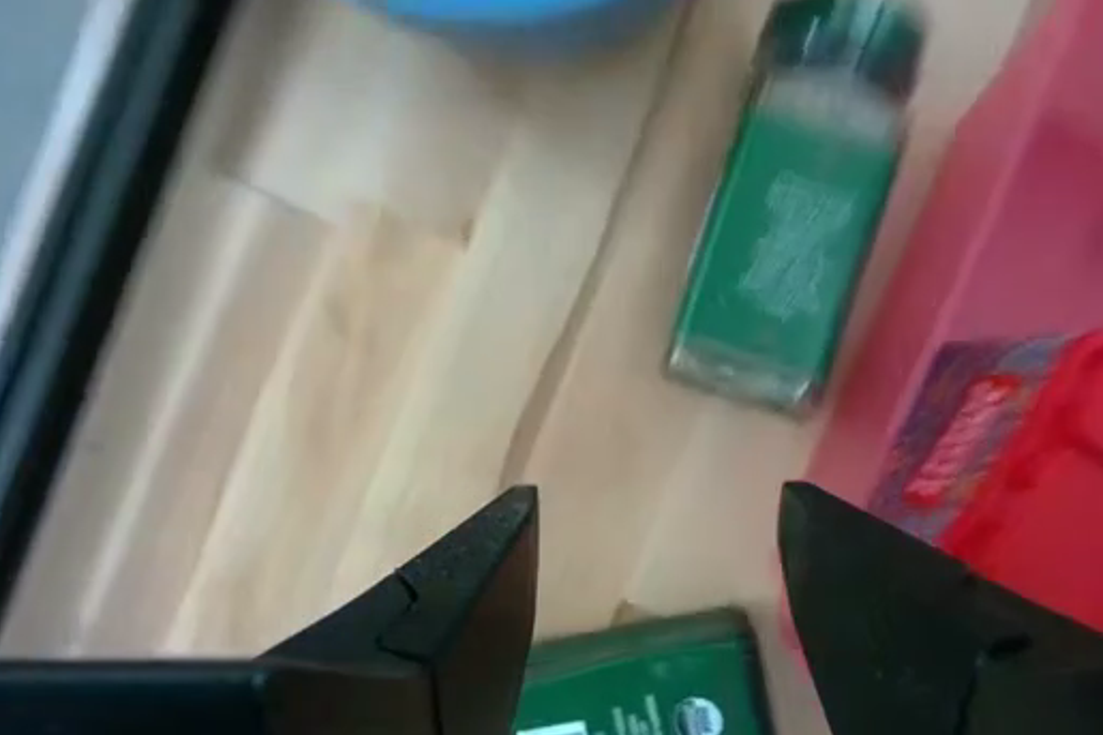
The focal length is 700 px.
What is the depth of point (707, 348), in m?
0.176
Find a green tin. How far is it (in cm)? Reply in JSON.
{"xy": [637, 688], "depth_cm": 19.1}
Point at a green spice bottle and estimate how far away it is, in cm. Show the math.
Pixel: (791, 234)
Edges: (724, 170), (880, 218)
Size in pixels = √((880 − 724)² + (218 − 170)²) = 163 px
Physical size ≈ 4.0 cm
Distance from the camera = focal length × physical size / size in pixels = 700 × 4.0 / 163 = 17.2 cm
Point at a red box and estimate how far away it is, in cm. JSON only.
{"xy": [1097, 461], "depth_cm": 13.2}
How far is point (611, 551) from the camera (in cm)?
22.0
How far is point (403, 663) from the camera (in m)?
0.057
